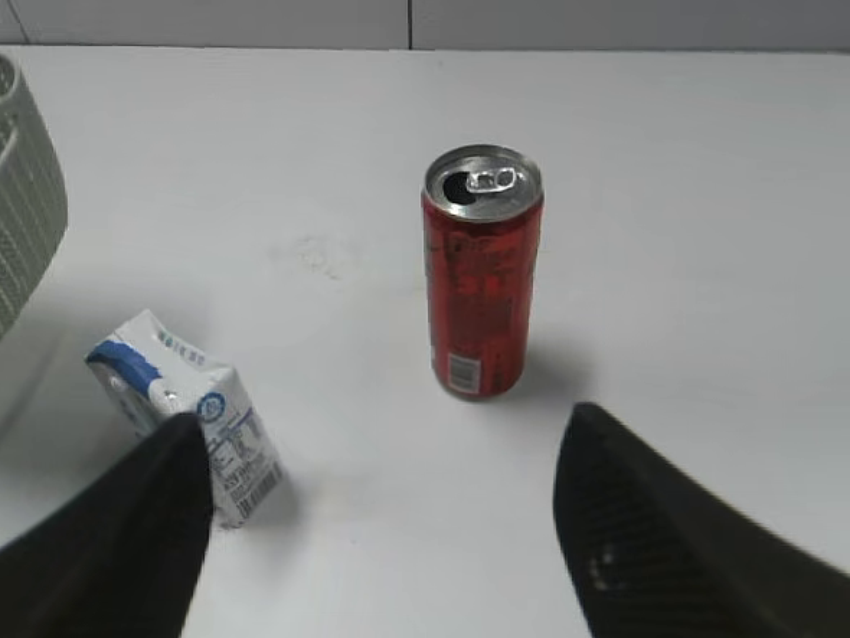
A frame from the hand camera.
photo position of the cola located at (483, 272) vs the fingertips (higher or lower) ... Higher.
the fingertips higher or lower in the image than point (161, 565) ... Higher.
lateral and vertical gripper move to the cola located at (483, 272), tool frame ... Right by 4.9 centimetres; down by 4.3 centimetres.
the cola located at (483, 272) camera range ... 32.8 centimetres.
